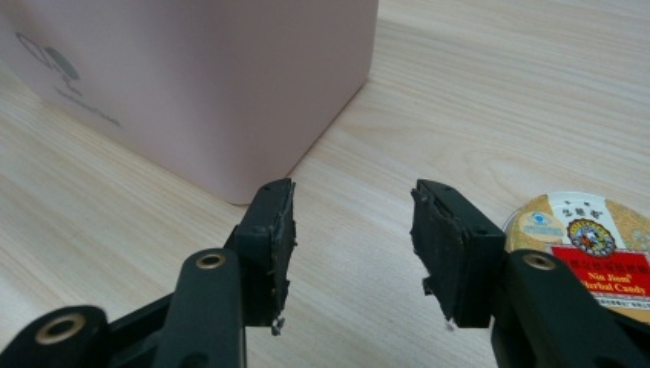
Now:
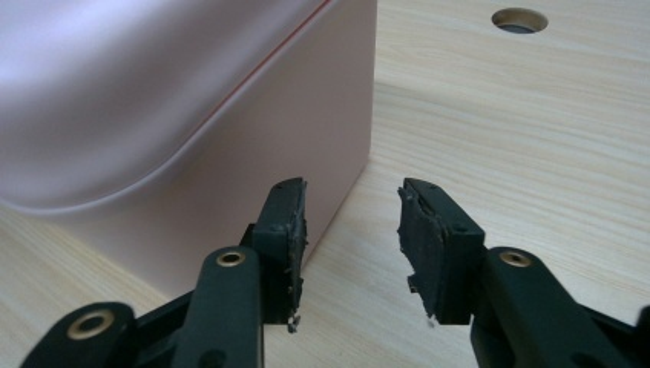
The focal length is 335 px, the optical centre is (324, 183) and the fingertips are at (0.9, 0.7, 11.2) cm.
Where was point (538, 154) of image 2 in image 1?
[528, 84]
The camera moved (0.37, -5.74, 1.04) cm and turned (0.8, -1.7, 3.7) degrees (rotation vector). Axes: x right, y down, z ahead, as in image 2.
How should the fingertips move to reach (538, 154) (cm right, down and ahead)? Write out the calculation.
In image 1: (528, 84)
Lens distortion: small
Without the rotation = (528, 84) rotated by (-0.8, 1.7, -3.7) degrees = (534, 74)
Parallax in y = 74 - 154 = -80 px
Pixels from centre = 74 - 183 = -109 px
Depth = (focal length * move down - pixels from centre * move ahead) / parallax = (335 * (-5.74) - (-109) * 1.04) / (-80) = (-1922.9 - (-113.36)) / (-80) = -1809.54 / (-80) = 22.6 cm
Right of the camera: about 14.6 cm
Down from the camera: about -2.0 cm
Offset = (right, down, depth) - fingertips = (14.6, -2.0, 22.6) - (0.9, 0.7, 11.2) = (13.7, -2.7, 11.4) cm
Between the fingers? no
